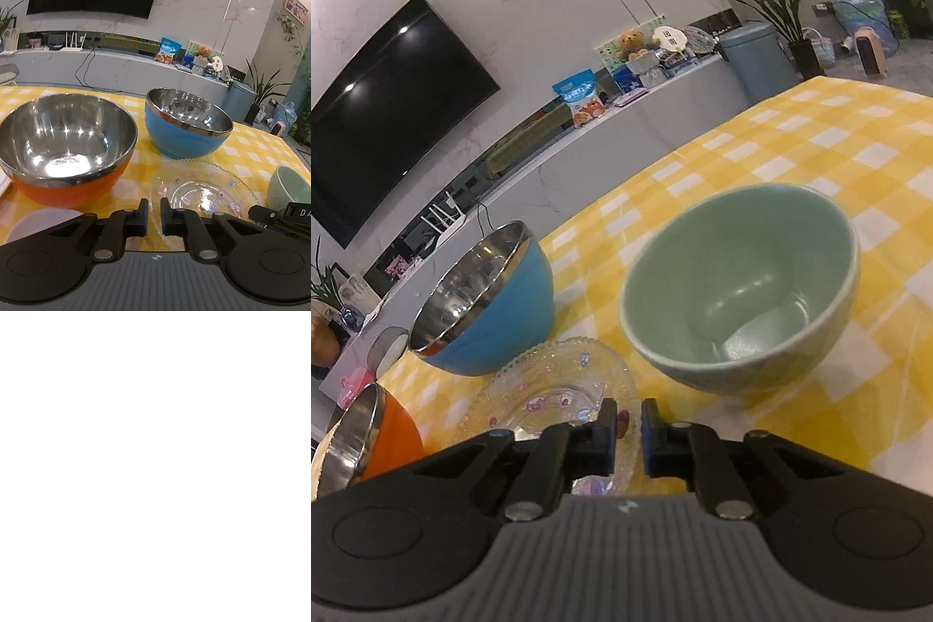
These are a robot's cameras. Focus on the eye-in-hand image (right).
* **range to the green bowl located at x=741, y=297 (cm):** 16.2
* **nearest to cam (point x=757, y=143|point x=728, y=261):** point x=728, y=261
* **camera proximity point x=888, y=78 vs point x=343, y=205:** point x=888, y=78
* **lens-to-point x=695, y=117 distance (cm):** 129.4
* **farther target (point x=647, y=51, point x=764, y=422):** point x=647, y=51
* **distance point x=888, y=78 to the green bowl located at x=741, y=297 (cm):** 162.6
* **point x=343, y=205 distance from point x=757, y=143 (cm):** 187.0
